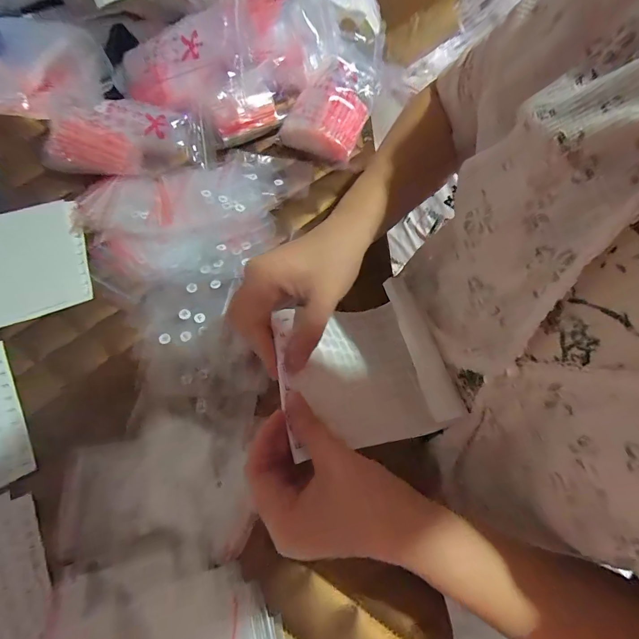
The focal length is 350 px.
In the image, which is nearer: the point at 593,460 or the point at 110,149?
the point at 593,460

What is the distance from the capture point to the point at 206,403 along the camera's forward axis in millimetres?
306

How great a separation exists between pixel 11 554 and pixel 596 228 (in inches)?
16.66

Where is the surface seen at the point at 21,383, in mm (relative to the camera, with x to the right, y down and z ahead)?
(-261, 56, 307)

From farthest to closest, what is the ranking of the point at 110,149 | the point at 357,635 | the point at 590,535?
the point at 110,149
the point at 357,635
the point at 590,535

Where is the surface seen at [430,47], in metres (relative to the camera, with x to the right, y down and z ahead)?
(0.338, -0.829, 1.069)

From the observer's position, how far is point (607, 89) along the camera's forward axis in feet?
0.513

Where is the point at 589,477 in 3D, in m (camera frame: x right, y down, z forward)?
(0.136, 0.079, 0.176)

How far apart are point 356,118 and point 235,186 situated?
16.4cm

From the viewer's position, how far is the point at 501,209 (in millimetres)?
202

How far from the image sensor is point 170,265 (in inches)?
13.92

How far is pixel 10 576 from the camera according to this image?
249 millimetres

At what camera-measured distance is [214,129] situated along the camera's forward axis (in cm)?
39.3

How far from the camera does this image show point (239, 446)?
294mm

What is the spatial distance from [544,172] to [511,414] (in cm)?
13.7

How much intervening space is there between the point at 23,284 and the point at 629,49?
0.543m

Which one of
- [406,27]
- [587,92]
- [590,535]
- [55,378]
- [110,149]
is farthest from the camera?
[406,27]

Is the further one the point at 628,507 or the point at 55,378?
the point at 55,378

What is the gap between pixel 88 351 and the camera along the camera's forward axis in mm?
320

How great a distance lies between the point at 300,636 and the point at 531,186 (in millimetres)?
325

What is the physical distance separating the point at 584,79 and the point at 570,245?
0.252 feet

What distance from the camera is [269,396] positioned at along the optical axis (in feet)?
1.002

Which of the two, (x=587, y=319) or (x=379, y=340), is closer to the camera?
(x=587, y=319)
